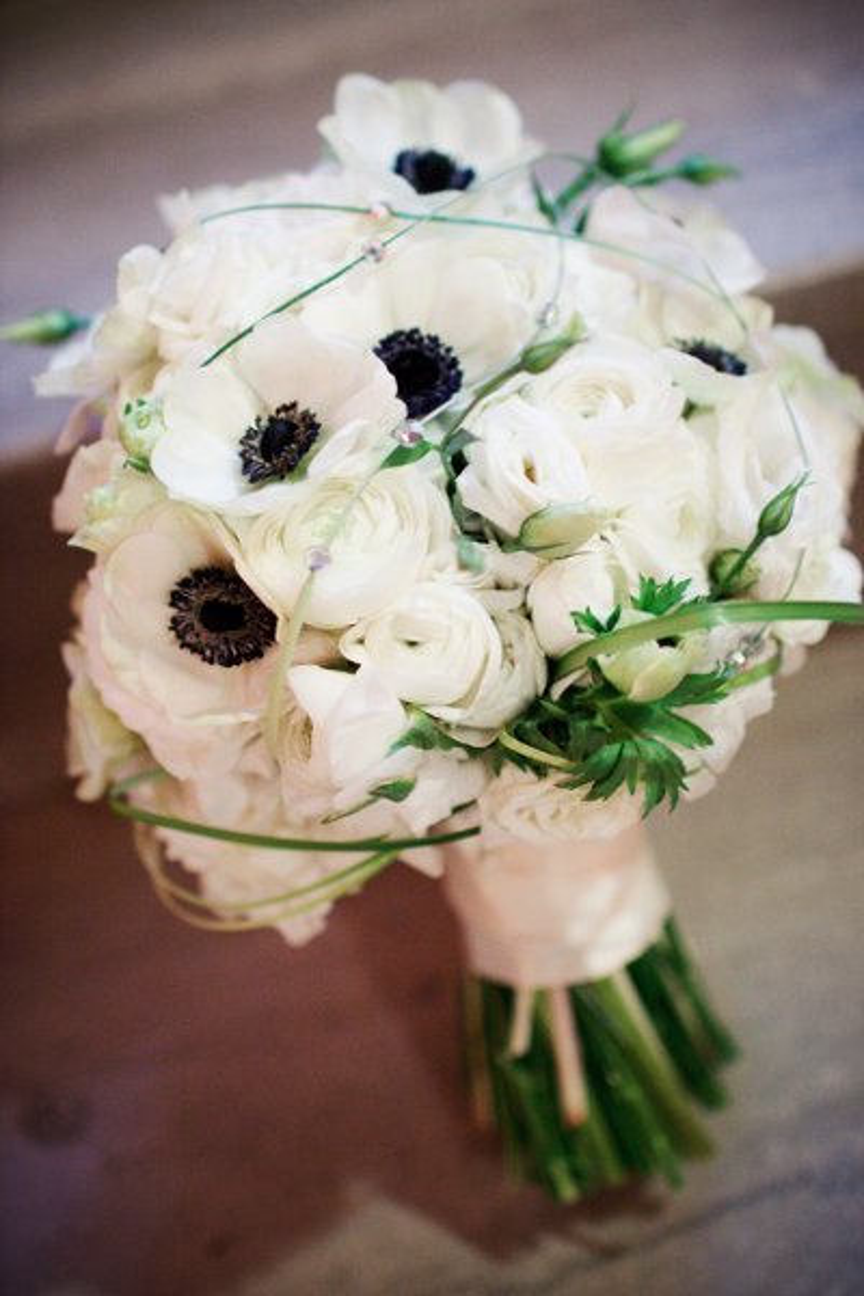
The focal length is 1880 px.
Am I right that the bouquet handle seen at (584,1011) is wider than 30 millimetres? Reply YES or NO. YES
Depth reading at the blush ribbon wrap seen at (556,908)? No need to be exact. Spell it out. Five hundred seventy-two millimetres
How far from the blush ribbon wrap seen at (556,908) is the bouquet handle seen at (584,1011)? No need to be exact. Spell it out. Fifty-eight millimetres
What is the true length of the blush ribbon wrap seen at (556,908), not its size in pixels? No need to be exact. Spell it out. Sixty-five millimetres
